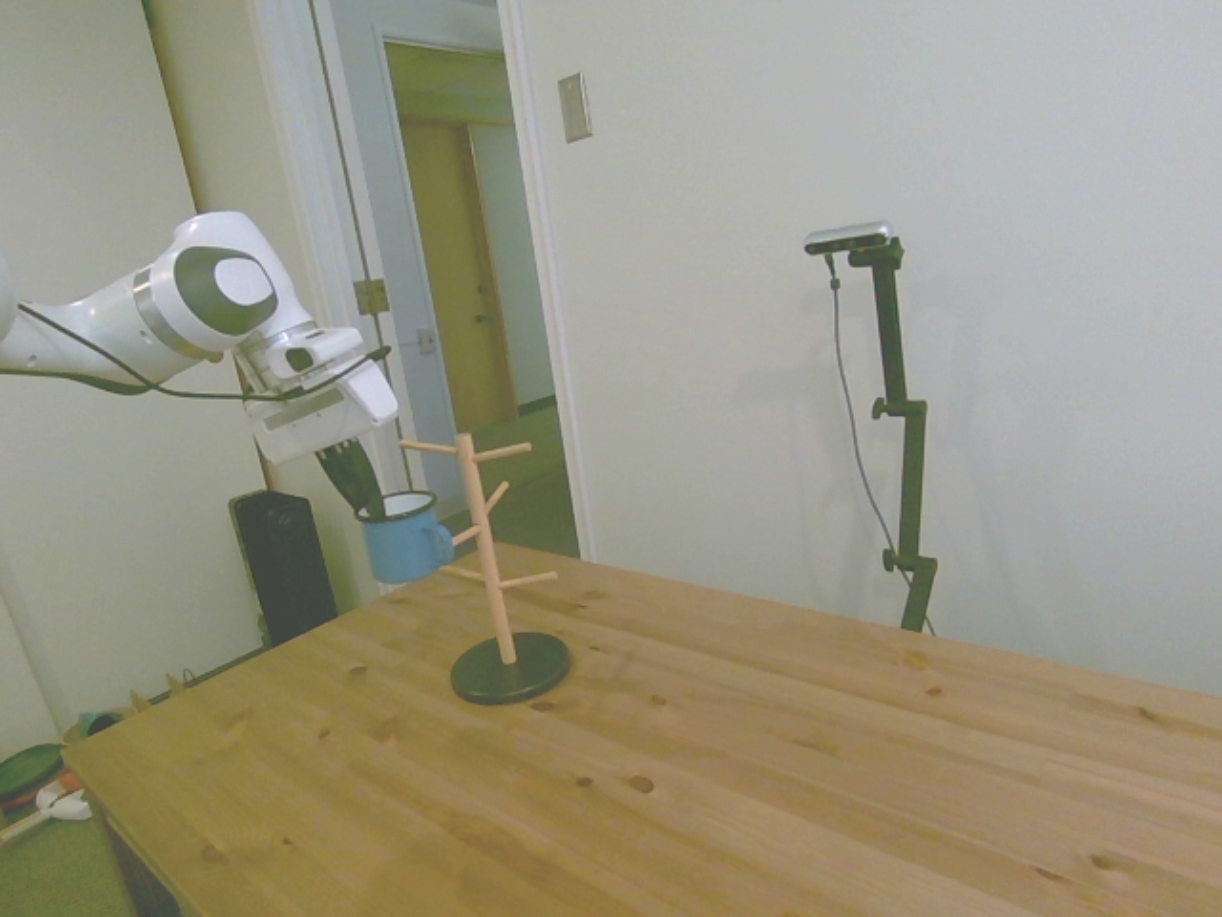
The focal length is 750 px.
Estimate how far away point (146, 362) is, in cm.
69.1
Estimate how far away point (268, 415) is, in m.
0.835
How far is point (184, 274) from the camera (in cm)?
65.4
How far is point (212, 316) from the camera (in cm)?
66.7
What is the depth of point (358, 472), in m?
0.827
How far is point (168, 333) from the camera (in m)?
0.669
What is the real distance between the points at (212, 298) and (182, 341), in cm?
5.0
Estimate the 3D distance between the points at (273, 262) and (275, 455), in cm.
21.7
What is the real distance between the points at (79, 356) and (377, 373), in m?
0.254
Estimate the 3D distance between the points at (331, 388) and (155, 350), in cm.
15.7
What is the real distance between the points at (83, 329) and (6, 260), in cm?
19.6
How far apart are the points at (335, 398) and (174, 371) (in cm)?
14.5
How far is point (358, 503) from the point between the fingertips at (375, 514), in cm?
2.4
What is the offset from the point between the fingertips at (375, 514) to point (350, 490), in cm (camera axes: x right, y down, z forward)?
-2.2, -2.9, -1.7
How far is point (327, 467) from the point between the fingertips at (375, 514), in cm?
7.4
